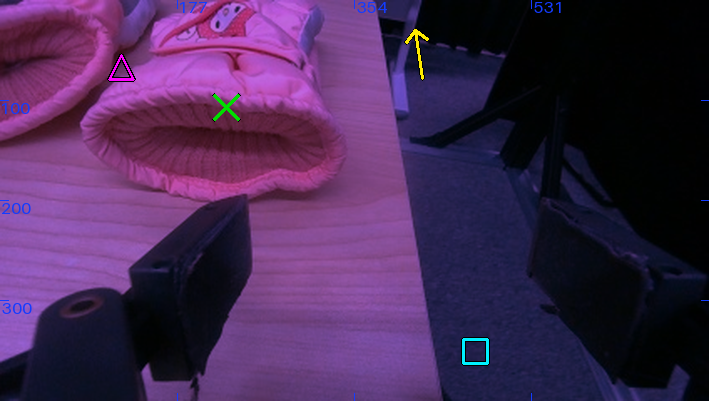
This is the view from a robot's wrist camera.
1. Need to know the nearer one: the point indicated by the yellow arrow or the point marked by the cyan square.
point marked by the cyan square
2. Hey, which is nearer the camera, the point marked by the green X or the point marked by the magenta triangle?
point marked by the green X
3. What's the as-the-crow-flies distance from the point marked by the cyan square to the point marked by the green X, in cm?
81.7
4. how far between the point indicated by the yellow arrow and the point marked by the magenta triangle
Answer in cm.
203.5
